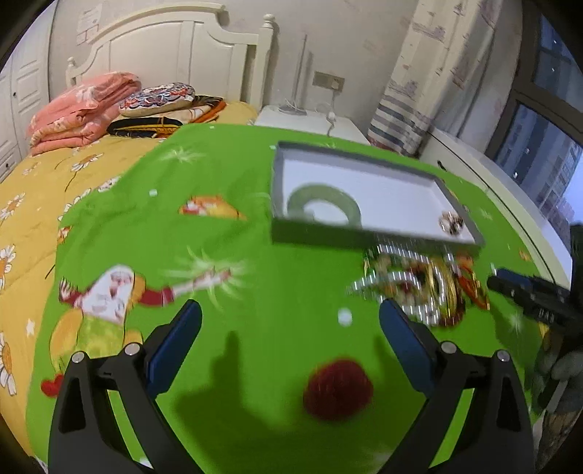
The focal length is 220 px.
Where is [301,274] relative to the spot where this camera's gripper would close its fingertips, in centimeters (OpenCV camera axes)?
(0.9, -0.6, 6.0)

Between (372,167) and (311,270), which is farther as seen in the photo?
(372,167)

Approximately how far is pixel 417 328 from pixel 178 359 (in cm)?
10.3

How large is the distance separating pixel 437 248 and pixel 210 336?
0.814ft

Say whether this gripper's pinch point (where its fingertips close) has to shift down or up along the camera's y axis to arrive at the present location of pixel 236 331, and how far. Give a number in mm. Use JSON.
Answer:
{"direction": "down", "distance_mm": 30}

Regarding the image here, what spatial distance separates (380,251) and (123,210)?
0.278 meters

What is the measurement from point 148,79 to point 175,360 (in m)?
1.544

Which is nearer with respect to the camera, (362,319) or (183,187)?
(362,319)

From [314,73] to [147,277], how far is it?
1306 mm

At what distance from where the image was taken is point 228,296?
16.5cm

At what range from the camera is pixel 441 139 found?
0.669 meters

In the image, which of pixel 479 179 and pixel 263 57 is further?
pixel 263 57

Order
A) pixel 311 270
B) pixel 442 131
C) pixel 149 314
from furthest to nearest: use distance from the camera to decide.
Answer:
pixel 442 131 → pixel 311 270 → pixel 149 314

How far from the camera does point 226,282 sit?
17.3 cm

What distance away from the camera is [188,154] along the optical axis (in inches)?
11.87

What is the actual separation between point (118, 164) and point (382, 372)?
83.5 cm

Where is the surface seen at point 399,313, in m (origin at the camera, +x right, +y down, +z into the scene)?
(0.050, 0.034, 0.092)

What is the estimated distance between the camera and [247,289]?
172 mm

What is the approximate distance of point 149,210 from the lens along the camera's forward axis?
20.9 cm

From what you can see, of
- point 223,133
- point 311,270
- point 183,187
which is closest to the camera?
point 311,270

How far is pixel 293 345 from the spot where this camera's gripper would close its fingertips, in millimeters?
43

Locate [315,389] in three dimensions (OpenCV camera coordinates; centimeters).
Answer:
(1.5, 9.1, 11.5)

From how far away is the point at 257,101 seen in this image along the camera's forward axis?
1.085m

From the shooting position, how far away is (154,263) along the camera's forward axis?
0.170m

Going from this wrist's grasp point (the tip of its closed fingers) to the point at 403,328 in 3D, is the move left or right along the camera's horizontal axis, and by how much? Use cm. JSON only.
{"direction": "right", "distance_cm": 5.0}

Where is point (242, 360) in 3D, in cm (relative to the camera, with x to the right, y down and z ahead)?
(-3.3, 8.1, 13.4)

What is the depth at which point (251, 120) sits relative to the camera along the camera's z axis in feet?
3.026
